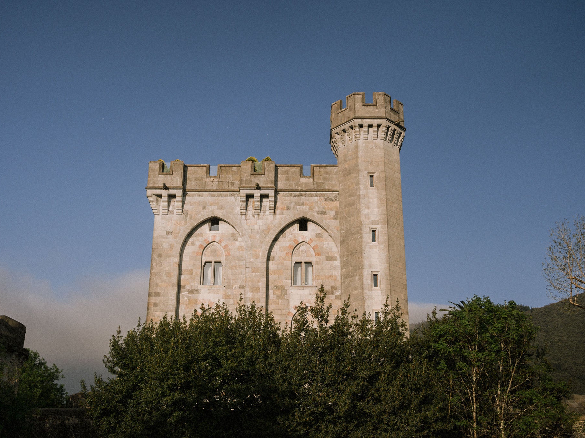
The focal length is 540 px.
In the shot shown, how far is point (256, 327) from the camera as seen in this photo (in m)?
23.4

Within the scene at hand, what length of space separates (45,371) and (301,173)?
104ft

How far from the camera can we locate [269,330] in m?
23.4

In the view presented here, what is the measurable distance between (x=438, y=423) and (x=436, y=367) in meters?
3.70

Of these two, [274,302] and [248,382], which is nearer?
[248,382]

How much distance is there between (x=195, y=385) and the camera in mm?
20819

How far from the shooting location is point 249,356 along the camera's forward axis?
71.5ft

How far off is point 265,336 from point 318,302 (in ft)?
8.85

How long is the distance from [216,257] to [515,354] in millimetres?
16490

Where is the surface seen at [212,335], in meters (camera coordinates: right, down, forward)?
(-3.30, 4.85, 22.42)

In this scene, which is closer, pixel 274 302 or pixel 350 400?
pixel 350 400

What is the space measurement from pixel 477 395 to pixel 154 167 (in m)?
21.6

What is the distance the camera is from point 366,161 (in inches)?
1229

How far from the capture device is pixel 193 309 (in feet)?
99.4

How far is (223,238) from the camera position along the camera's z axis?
31.8 metres

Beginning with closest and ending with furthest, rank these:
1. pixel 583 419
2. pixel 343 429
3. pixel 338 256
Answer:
pixel 343 429, pixel 583 419, pixel 338 256

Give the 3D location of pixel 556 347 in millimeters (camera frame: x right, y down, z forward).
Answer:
(28206, 13795, 58630)

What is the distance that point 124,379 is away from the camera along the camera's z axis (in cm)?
2182

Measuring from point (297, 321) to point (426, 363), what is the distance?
5626 mm

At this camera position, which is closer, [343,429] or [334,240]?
[343,429]

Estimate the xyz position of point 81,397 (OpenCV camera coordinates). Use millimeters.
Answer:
(-13034, 11018, 33184)

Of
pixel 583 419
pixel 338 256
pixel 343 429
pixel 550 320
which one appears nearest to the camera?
pixel 343 429

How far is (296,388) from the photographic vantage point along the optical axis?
20.9 metres
